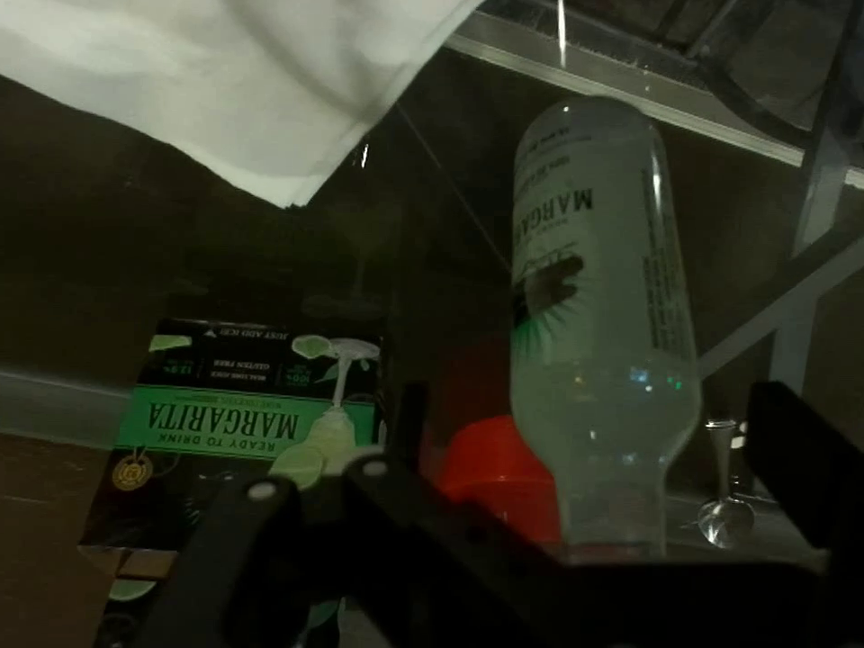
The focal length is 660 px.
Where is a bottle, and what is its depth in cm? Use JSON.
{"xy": [605, 297], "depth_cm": 15.5}
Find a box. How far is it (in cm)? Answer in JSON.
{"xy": [227, 427], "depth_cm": 28.9}
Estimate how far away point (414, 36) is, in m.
0.179
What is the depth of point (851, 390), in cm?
35.5
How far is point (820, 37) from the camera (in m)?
0.197
